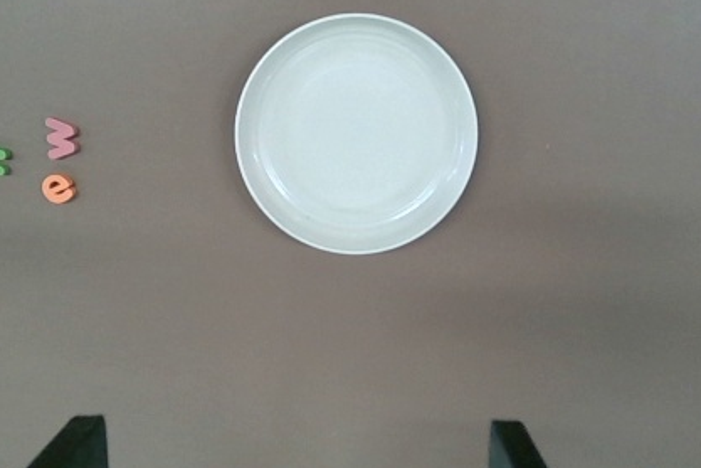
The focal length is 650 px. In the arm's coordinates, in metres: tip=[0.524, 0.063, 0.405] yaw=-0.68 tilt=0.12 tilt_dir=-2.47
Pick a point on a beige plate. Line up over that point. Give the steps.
Beige plate: pixel (357, 135)
Going straight down, the gripper lands at: (341, 158)
Gap right in the image ≈ 0.014 m
Gap up in the image ≈ 0.021 m
Image right, in the arm's axes = (cos(yaw), sin(yaw)) = (cos(-0.68), sin(-0.68)) = (0.778, -0.629)
Image up, in the arm's axes = (-sin(yaw), cos(yaw)) = (0.629, 0.778)
Move = gap right · image right + gap up · image up = 0.014 · (0.778, -0.629) + 0.021 · (0.629, 0.778) = (0.024, 0.008) m
New position = tip + move = (0.524, 0.063) + (0.024, 0.008) = (0.548, 0.071) m
Length of the move = √(0.024² + 0.008²) = 0.025 m
Lined up to begin with (within 0.02 m)? 0.025 ≥ 0.02, so no
